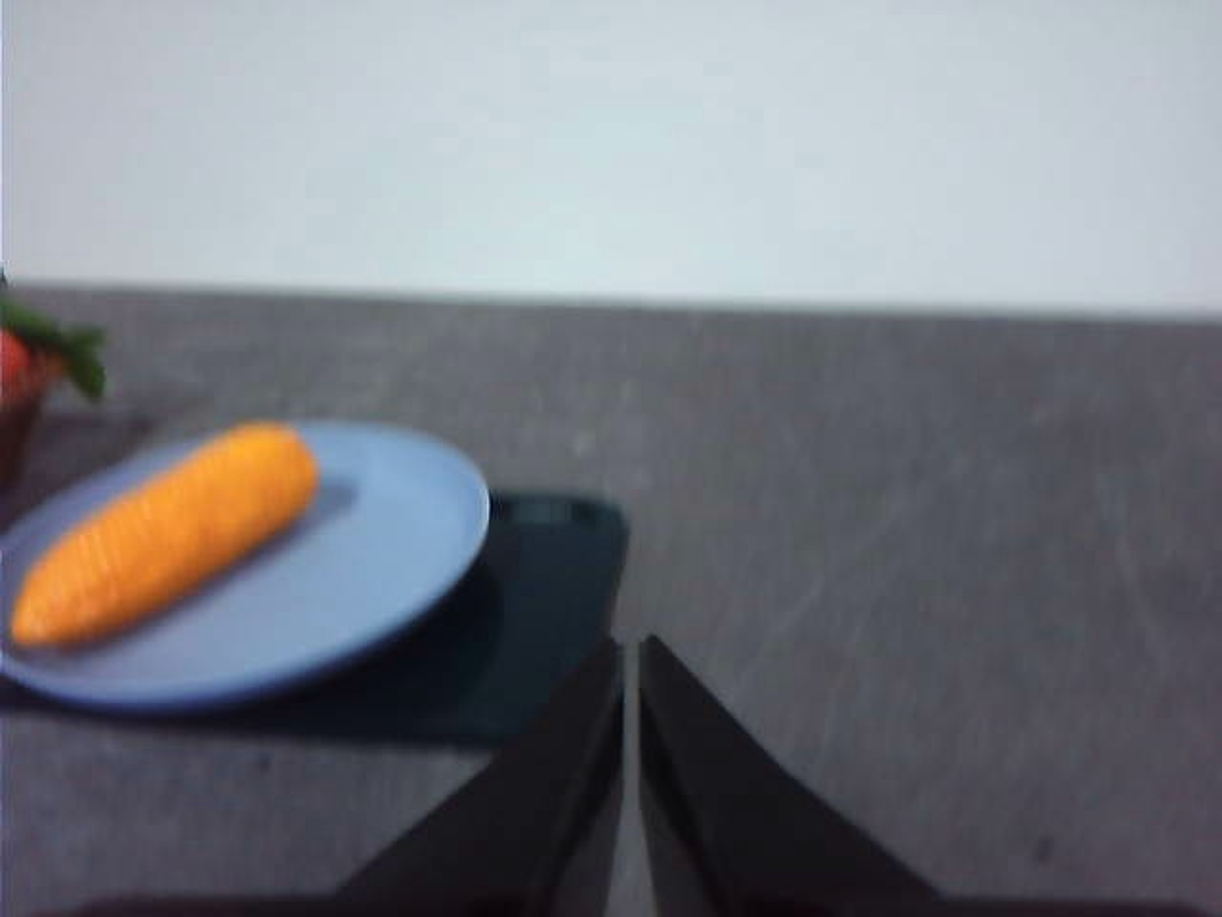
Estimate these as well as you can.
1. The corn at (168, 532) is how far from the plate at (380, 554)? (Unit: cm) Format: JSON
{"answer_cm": 8.5}
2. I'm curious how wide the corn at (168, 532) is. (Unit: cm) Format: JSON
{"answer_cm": 4.6}
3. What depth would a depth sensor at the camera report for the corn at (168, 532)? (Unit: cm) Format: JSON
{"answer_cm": 33.8}
